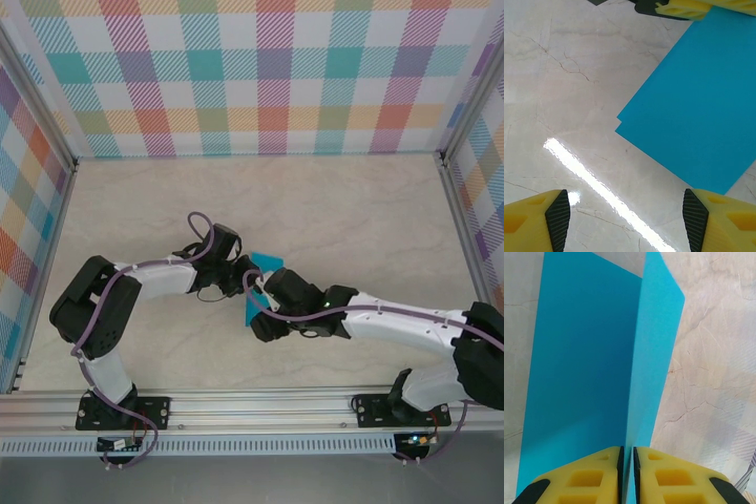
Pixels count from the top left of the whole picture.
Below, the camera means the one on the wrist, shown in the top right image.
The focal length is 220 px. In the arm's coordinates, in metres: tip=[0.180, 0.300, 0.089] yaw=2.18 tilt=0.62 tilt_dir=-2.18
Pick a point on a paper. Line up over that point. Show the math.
Paper: at (721, 110)
Spot straight below the gripper: (650, 174)
Error right in the picture ≈ 0.052 m
Error up in the picture ≈ 0.047 m
Picture right, in the arm's axes = (cos(yaw), sin(yaw)) = (cos(2.18), sin(2.18)) = (-0.572, 0.820)
Picture up, in the arm's axes = (-sin(yaw), cos(yaw)) = (-0.820, -0.572)
Move = error right · picture right + error up · picture up = 0.052 · (-0.572, 0.820) + 0.047 · (-0.820, -0.572) = (-0.068, 0.016) m
Goal = tip + move = (0.180, 0.300) + (-0.068, 0.016) = (0.112, 0.316) m
Length of the move = √((-0.068)² + 0.016²) = 0.070 m
Already lined up (within 0.02 m)? 0.070 ≥ 0.02, so no
